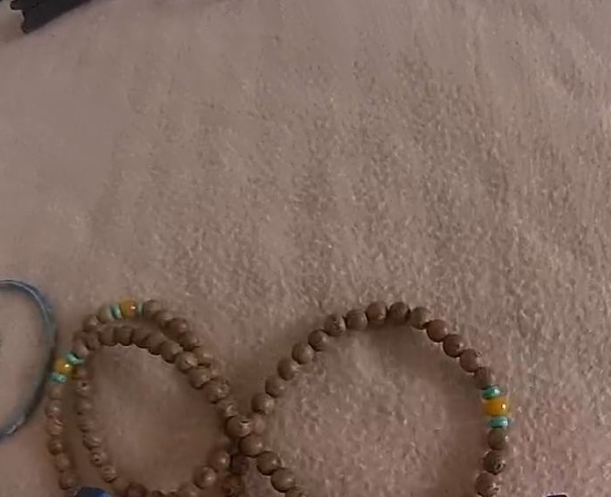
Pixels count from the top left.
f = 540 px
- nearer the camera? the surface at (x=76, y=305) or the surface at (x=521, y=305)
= surface at (x=521, y=305)
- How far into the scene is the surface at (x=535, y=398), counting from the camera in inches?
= 5.6
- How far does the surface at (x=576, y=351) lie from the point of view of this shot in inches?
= 5.7
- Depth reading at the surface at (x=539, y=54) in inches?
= 8.4
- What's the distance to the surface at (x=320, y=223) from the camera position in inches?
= 7.3
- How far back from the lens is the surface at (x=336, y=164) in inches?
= 7.8
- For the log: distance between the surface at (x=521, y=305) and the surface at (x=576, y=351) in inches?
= 0.9
